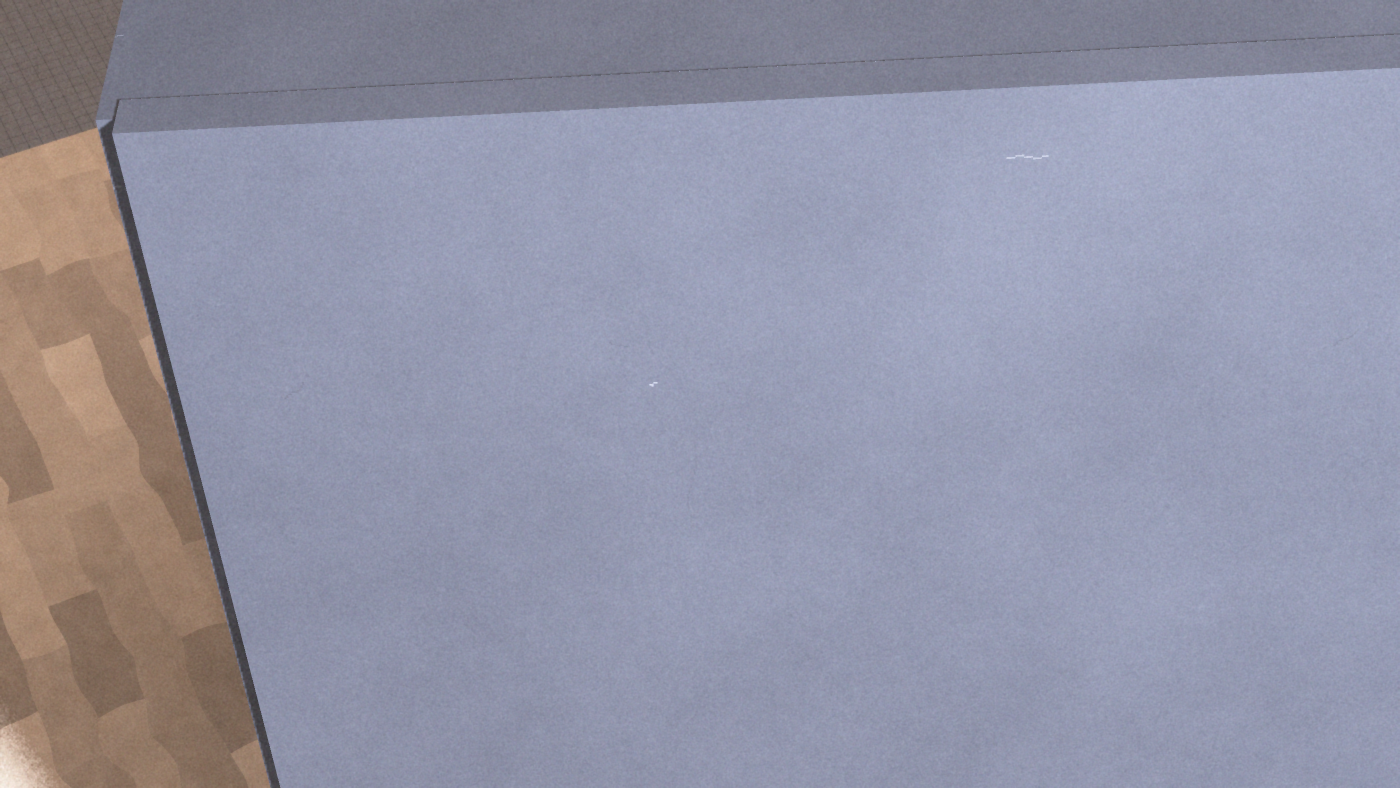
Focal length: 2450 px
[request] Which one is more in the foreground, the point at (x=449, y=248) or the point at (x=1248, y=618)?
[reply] The point at (x=449, y=248).
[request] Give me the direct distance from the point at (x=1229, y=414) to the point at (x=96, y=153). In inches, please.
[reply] 29.1 inches.
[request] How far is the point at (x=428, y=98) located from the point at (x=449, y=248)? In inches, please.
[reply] 1.1 inches.
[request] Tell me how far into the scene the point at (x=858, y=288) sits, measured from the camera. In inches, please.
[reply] 17.0 inches.
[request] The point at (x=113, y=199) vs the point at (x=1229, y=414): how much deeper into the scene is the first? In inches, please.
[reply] 23.9 inches.
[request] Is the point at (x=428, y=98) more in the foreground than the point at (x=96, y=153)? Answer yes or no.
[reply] Yes.
